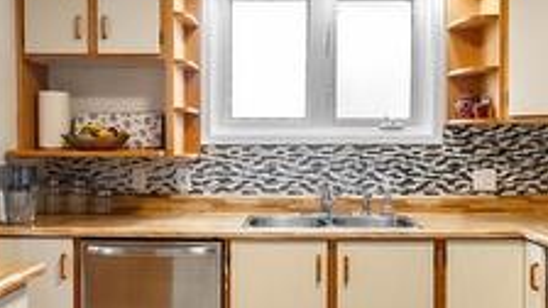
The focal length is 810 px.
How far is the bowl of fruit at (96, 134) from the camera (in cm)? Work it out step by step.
Opposite edges: (64, 136), (129, 136)
Physical span ≈ 31.4 cm
Apparent span = 129 - 64 = 65 px
Depth = focal length · physical span / apparent span = 810 · 31.4 / 65 = 391.3 cm
